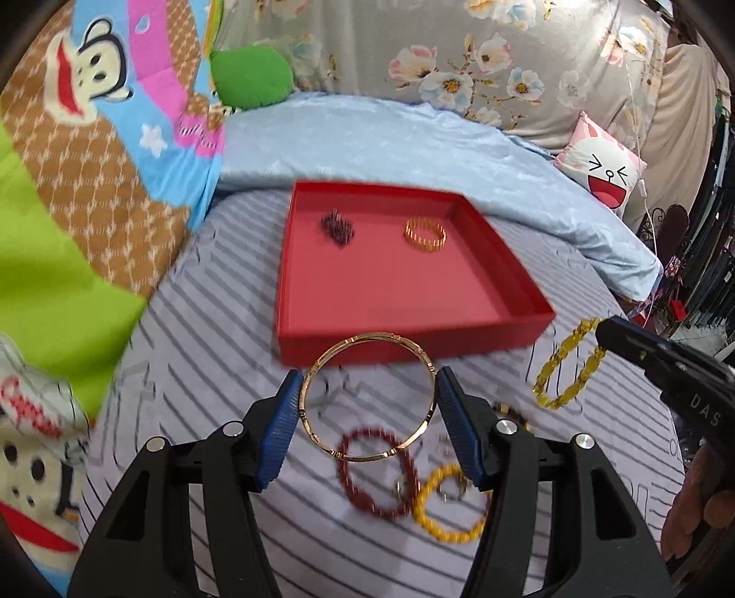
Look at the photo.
1. So how far away from us is the point at (288, 362) in this picture?
0.198 metres
2. nearer the camera? the point at (401, 440) or the point at (255, 99)
the point at (401, 440)
3. Judging from the image, how far is the point at (401, 440) from the point at (413, 240)?
0.240 metres
4. am i right that the point at (413, 240) is further from camera than the point at (146, 343)
Reply YES or NO.
YES
5. How far from the camera would you say the point at (288, 199) is?
0.383 metres
6. Give the depth of the point at (410, 151) relative to the camera.
0.528 metres
7. how far between the point at (146, 343) and the point at (255, 99)
0.871 metres
